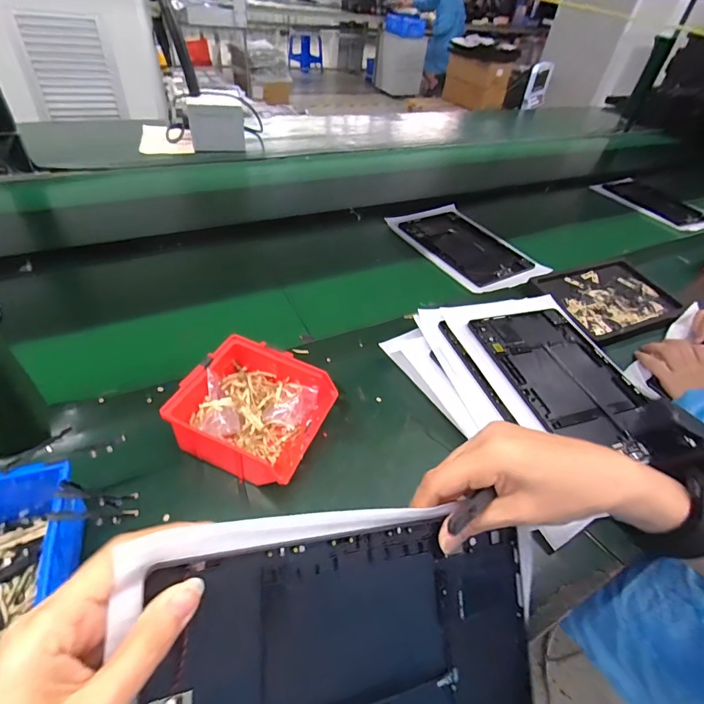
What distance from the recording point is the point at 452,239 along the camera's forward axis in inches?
31.93

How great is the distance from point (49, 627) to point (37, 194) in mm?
953

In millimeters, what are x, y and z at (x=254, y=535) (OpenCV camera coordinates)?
(-52, 98, 215)

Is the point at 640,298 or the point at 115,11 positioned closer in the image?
the point at 640,298

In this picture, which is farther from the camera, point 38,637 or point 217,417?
point 217,417

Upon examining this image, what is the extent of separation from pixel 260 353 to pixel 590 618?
62.5 centimetres

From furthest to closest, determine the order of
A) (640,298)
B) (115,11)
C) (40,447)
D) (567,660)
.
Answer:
(115,11)
(567,660)
(640,298)
(40,447)

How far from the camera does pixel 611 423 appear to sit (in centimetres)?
46.1

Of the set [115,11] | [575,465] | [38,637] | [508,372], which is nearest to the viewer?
[38,637]

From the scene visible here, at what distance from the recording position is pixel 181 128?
39.36 inches

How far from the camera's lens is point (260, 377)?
1.482 ft

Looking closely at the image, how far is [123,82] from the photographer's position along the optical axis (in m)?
2.151

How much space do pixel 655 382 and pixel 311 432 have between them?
49.3cm

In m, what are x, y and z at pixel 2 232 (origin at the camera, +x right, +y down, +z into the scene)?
(-0.738, -0.253, 0.849)

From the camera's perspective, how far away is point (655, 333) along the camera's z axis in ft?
2.208

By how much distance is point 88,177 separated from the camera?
860mm

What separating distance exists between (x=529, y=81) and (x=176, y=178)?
1.649 m

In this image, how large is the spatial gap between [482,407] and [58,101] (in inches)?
109.81

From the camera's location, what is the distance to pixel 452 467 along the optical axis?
252mm

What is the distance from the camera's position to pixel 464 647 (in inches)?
10.19

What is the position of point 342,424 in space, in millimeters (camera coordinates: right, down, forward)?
(-11, 84, 461)

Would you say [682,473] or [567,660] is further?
[567,660]

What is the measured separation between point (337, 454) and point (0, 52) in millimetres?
2728
